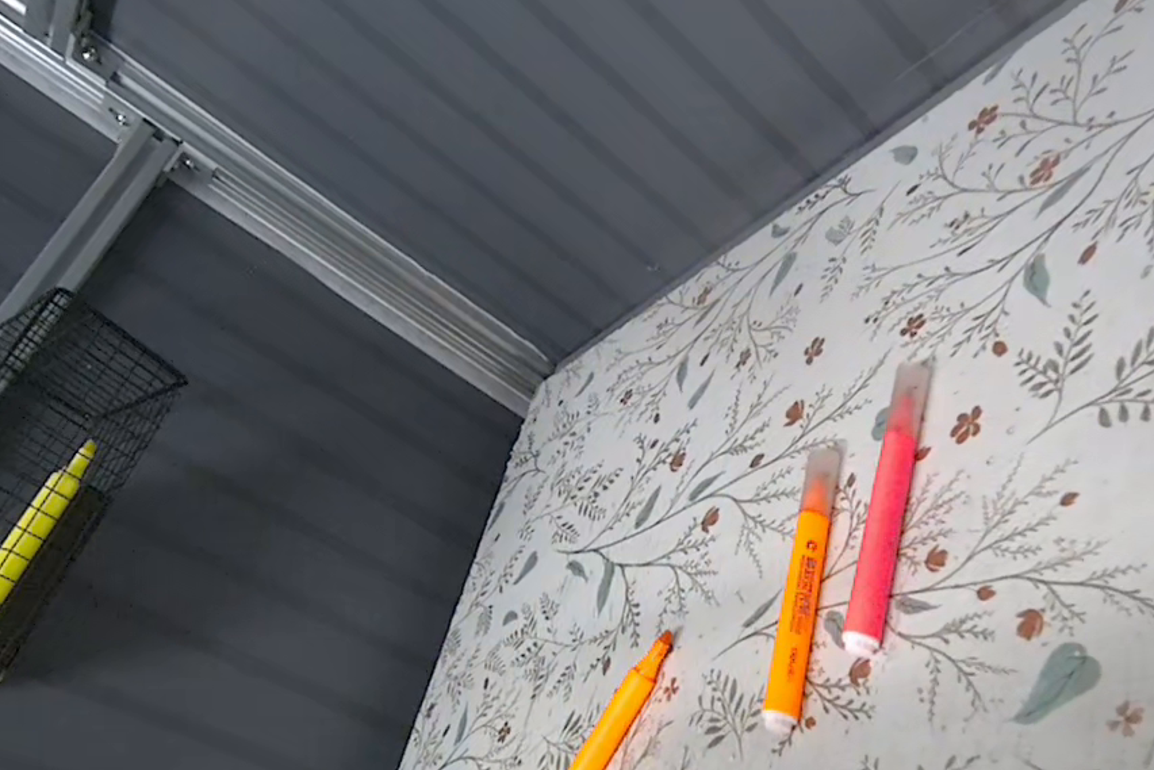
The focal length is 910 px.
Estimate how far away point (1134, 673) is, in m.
0.284
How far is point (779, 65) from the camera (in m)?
0.602
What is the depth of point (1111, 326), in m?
0.358
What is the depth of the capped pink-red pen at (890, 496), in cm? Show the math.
Physical size ≈ 13.5 cm
Edges: (859, 658), (916, 362)
Apparent size = √((916 − 859)² + (658 − 362)²) = 301 px
Depth = focal length × physical size ÷ apparent size = 910 × 13.5 ÷ 301 = 40.8 cm
